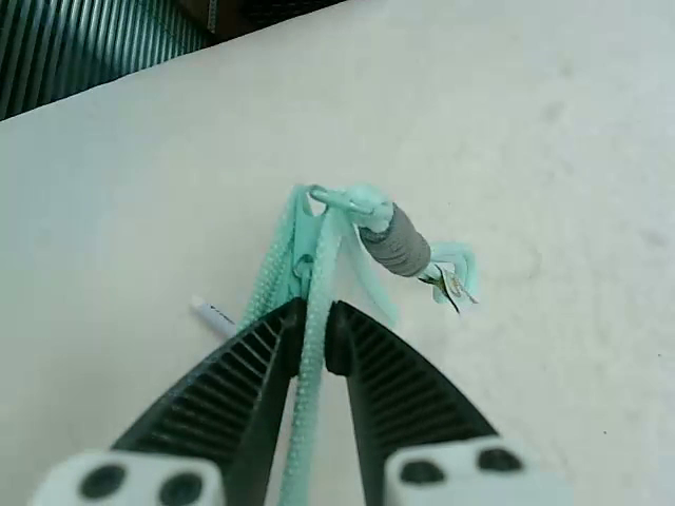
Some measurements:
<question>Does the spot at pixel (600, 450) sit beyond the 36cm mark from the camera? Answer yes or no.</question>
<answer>No</answer>
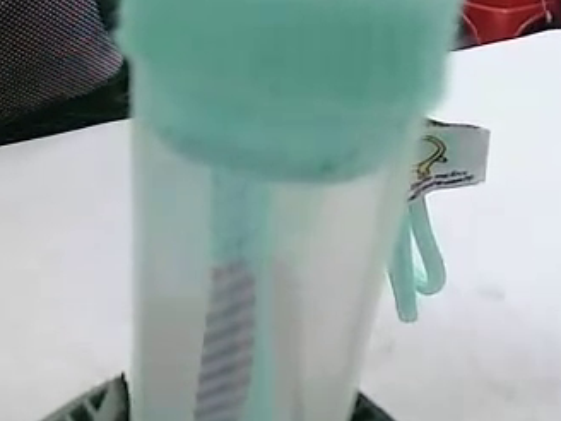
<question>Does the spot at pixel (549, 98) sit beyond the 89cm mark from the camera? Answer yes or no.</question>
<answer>No</answer>
